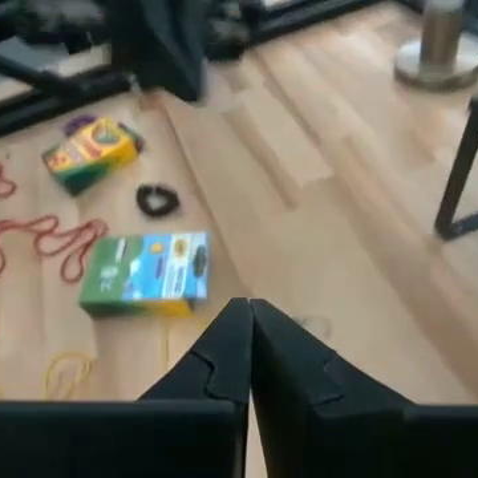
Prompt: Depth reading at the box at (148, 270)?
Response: 0.381 m

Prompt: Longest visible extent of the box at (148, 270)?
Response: 0.113 m

